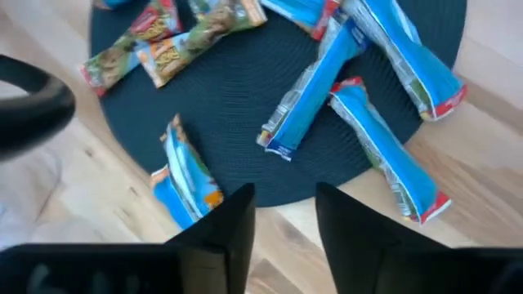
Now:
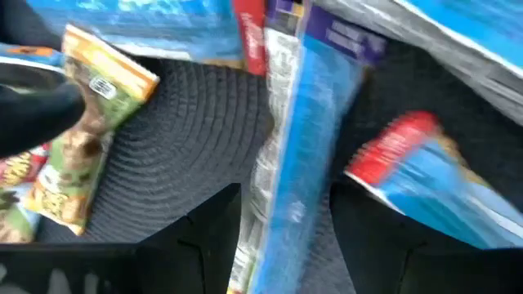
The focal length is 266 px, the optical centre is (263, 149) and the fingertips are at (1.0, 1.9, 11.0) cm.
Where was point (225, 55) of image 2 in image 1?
[307, 22]
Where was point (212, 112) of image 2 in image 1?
[285, 47]
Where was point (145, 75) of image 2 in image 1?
[261, 14]
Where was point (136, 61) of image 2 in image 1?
[260, 6]
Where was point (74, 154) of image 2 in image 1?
[207, 34]
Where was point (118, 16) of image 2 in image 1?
out of view
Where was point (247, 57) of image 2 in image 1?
[315, 29]
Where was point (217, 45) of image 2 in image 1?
[308, 16]
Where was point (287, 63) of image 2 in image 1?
[332, 35]
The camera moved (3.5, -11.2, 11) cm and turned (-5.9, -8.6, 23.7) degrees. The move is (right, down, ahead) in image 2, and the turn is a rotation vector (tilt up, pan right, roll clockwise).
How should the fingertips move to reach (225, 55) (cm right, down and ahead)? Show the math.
Same point in image 1: (307, 22)
Lens distortion: small
Without the rotation = (307, 22) rotated by (5.9, 8.6, -23.7) degrees = (286, -32)
Shift in y = -32 - 55 = -87 px
Pixels from centre = -32 - 149 = -181 px
Depth = (focal length * move down - pixels from centre * move ahead) / shift = (266 * (-11.2) - (-181) * 11) / (-87) = (-2979.2 - (-1991)) / (-87) = -988.2 / (-87) = 11.4 cm
Right of the camera = (x - centre x) * depth / focal length = (225 - 263) * 11.4 / 266 = -1.6 cm
Down from the camera = (y - centre y) * depth / focal length = (55 - 149) * 11.4 / 266 = -4.0 cm
Offset = (right, down, depth) - fingertips = (-1.6, -4.0, 11.4) - (1.0, 1.9, 11.0) = (-2.6, -5.9, 0.4) cm
Between the fingers? no
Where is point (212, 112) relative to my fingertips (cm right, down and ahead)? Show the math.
Same point in image 1: (285, 47)
Lens distortion: small
Without the rotation = (285, 47) rotated by (5.9, 8.6, -23.7) degrees = (275, 5)
Shift in y = 5 - 112 = -107 px
Pixels from centre = 5 - 149 = -144 px
Depth = (focal length * move down - pixels from centre * move ahead) / shift = (266 * (-11.2) - (-144) * 11) / (-107) = (-2979.2 - (-1584)) / (-107) = -1395.2 / (-107) = 13.0 cm
Right of the camera = (x - centre x) * depth / focal length = (212 - 263) * 13.0 / 266 = -2.5 cm
Down from the camera = (y - centre y) * depth / focal length = (112 - 149) * 13.0 / 266 = -1.8 cm
Offset = (right, down, depth) - fingertips = (-2.5, -1.8, 13.0) - (1.0, 1.9, 11.0) = (-3.5, -3.7, 2.0) cm
Between the fingers? no
